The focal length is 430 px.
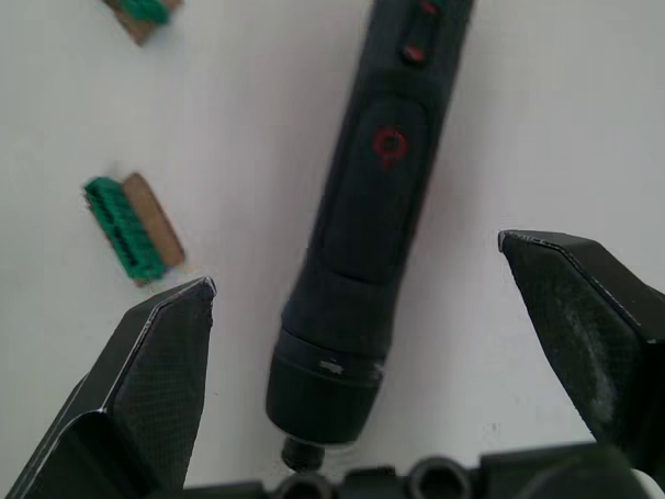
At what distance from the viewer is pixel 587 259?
0.249 ft

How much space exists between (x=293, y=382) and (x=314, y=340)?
1.5 centimetres

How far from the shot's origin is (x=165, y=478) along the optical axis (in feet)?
0.220

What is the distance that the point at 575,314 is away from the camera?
7.5 cm

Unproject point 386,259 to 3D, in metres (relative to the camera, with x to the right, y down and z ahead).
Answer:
(0.016, 0.003, 0.129)

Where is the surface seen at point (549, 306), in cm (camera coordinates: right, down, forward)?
(4.2, 1.1, 8.4)

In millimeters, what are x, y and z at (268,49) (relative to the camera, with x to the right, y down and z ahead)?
(-24, -76, 161)

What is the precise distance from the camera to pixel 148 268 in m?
0.162

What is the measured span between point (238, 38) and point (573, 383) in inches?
6.22

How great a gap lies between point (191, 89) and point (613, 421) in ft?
0.545

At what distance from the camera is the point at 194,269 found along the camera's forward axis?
164mm

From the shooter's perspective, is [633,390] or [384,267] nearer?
[633,390]

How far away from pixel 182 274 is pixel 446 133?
0.363ft

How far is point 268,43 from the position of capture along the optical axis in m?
0.161

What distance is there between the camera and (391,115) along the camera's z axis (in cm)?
12.5

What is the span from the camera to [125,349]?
0.069 metres

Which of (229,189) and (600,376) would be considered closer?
(600,376)

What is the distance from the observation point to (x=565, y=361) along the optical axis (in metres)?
0.080

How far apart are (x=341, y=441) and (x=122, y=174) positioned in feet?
0.423

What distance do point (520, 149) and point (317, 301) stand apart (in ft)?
0.284

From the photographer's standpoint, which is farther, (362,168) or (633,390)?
(362,168)
